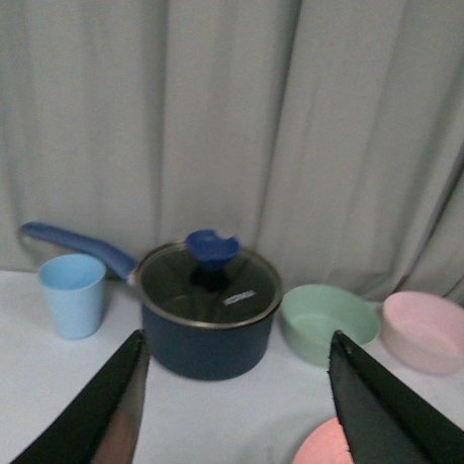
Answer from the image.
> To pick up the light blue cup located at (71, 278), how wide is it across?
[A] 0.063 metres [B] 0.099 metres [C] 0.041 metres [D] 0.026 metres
A
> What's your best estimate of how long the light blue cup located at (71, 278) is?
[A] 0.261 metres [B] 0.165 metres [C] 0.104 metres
C
